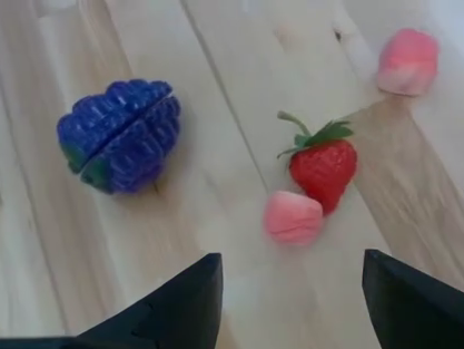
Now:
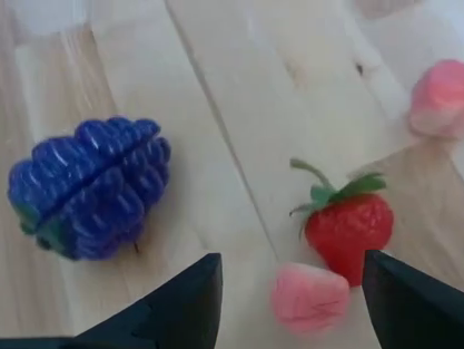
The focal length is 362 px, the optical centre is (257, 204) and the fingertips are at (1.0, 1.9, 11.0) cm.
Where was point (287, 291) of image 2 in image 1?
[275, 212]
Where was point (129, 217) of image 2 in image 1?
[152, 160]
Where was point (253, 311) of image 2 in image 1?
[250, 232]
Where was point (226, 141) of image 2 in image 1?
[225, 97]
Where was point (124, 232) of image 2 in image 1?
[147, 171]
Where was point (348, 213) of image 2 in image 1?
[321, 154]
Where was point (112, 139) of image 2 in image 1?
[136, 97]
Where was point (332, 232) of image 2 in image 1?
[309, 169]
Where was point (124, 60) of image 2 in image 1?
[135, 28]
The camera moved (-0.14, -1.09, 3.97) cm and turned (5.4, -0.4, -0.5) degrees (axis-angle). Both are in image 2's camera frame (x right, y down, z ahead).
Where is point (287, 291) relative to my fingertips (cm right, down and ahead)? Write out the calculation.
Match in image 1: (275, 212)
Lens distortion: small
Corrected for the turn = (275, 212) rotated by (-5.4, 0.4, 0.5) degrees = (277, 246)
Parallax in y = 246 − 291 = -45 px
Pixels from centre = 246 − 204 = 42 px
Depth = (focal length × move down − pixels from centre × move ahead) ÷ parallax = (362 × (-1.09) − 42 × 3.97) ÷ (-45) = (-394.58 − 166.74) ÷ (-45) = -561.32 ÷ (-45) = 12.5 cm
Right of the camera = (x − centre x) × depth ÷ focal length = (287 − 257) × 12.5 ÷ 362 = 1.0 cm
Down from the camera = (y − centre y) × depth ÷ focal length = (291 − 204) × 12.5 ÷ 362 = 3.0 cm
From the fingertips = (right, down, depth) − fingertips = (1.0, 3.0, 12.5) − (1.0, 1.9, 11.0) = (0.0, 1.1, 1.5) cm
Between the fingers? maybe
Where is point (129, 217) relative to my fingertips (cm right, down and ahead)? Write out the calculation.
Match in image 1: (152, 160)
Lens distortion: small
Corrected for the turn = (152, 160) rotated by (-5.4, 0.4, 0.5) degrees = (156, 193)
Parallax in x = 156 − 129 = 27 px
Pixels from centre = 156 − 257 = -101 px
Depth = (focal length × move right − pixels from centre × move ahead) ÷ parallax = (362 × (-0.14) − (-101) × 3.97) ÷ 27 = (-50.68 − (-400.97)) ÷ 27 = 350.29 ÷ 27 = 13.0 cm
Right of the camera = (x − centre x) × depth ÷ focal length = (129 − 257) × 13.0 ÷ 362 = -4.6 cm
Down from the camera = (y − centre y) × depth ÷ focal length = (217 − 204) × 13.0 ÷ 362 = 0.5 cm
From the fingertips = (right, down, depth) − fingertips = (-4.6, 0.5, 13.0) − (1.0, 1.9, 11.0) = (-5.6, -1.4, 2.0) cm
Between the fingers? no
